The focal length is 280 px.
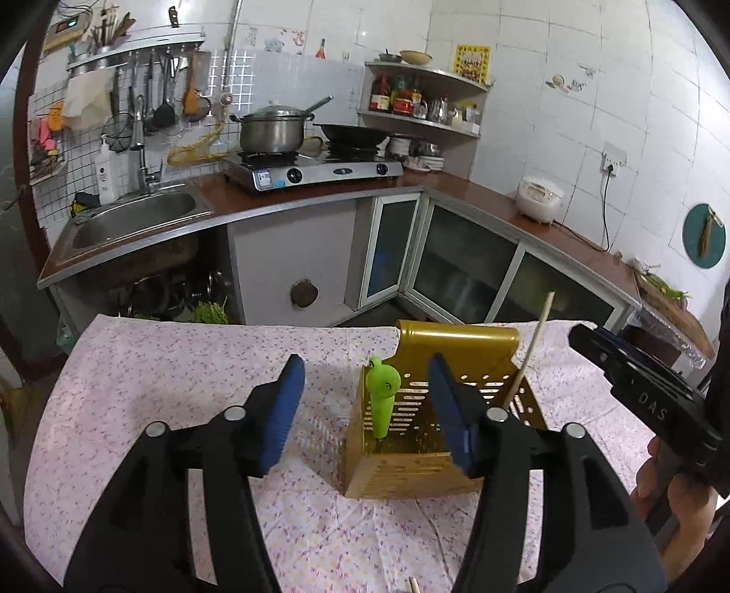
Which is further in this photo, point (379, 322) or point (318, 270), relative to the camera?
point (379, 322)

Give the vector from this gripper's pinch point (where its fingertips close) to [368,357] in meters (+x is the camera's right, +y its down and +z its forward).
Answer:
(0.006, 0.056, 0.246)

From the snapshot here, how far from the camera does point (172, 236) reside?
607mm

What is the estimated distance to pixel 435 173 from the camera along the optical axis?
160.9 centimetres

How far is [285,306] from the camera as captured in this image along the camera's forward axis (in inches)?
45.42

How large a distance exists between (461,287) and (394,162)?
0.69 metres

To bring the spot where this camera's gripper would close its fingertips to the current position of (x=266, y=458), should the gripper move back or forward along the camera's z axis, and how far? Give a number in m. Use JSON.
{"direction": "back", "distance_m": 0.062}

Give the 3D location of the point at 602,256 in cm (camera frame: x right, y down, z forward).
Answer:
(116.8, -16.9, 101.2)

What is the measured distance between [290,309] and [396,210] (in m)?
0.64

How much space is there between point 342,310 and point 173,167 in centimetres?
107.8

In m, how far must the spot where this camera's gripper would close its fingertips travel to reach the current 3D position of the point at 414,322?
0.08

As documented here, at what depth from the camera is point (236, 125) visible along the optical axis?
1.04 metres

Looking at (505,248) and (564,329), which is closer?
(564,329)

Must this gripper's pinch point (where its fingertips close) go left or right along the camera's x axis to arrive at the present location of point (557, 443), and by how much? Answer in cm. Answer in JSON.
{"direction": "right", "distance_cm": 6.3}

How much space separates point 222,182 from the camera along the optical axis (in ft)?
3.13

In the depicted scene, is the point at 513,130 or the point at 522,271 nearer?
the point at 522,271

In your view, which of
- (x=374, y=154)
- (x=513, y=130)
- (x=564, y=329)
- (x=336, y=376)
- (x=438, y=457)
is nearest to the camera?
(x=438, y=457)

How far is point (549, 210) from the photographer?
41.89 inches

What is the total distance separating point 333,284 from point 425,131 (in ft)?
4.00

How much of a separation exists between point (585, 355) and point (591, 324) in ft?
1.83

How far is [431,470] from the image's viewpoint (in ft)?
0.56

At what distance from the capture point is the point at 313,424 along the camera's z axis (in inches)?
11.13

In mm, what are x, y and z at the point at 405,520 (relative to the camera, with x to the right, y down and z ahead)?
(41, 226, 207)

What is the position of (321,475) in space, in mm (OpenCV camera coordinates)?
(-43, 185, 238)

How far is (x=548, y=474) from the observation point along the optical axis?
6.2cm

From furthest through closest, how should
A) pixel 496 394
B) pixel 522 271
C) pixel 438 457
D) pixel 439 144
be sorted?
pixel 439 144, pixel 522 271, pixel 496 394, pixel 438 457

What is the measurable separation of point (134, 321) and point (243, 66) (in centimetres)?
117.7
